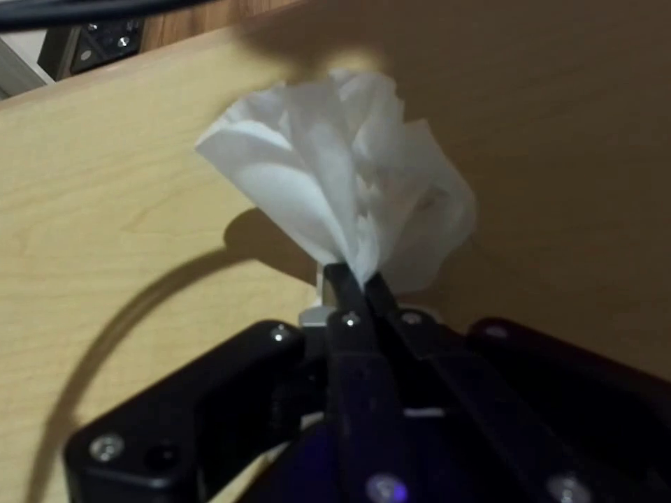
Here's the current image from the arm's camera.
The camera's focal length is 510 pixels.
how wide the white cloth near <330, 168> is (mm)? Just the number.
53

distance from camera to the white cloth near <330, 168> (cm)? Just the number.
15.3

